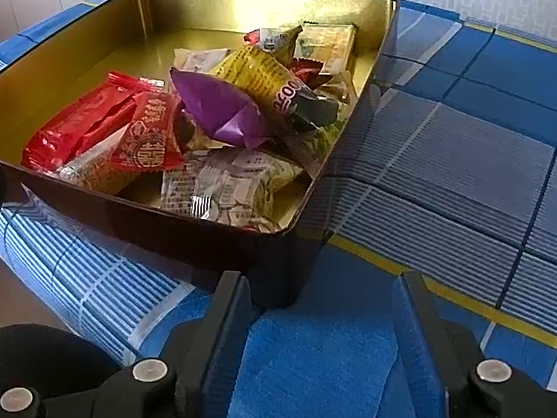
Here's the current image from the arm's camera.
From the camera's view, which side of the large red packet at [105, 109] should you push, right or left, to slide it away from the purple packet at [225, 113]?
right

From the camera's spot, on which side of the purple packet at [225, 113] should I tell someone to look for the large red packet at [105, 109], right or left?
left

